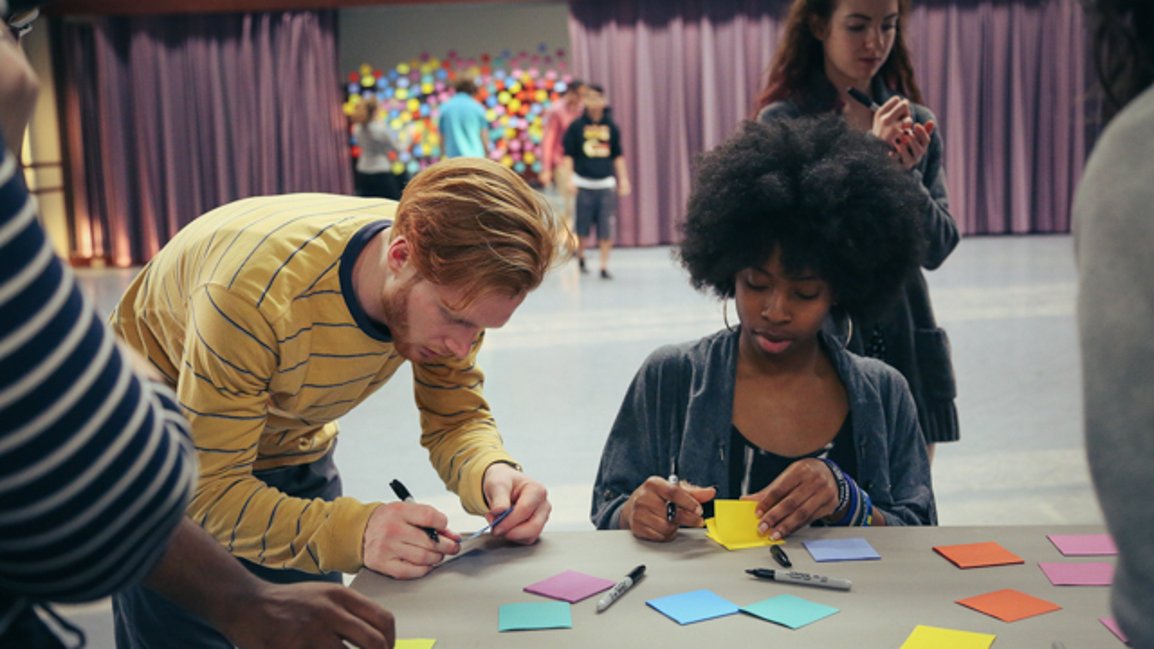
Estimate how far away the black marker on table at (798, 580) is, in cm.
117.7
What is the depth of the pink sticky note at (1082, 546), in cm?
125.9
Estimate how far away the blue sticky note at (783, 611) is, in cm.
110.7
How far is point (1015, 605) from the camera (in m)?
1.106
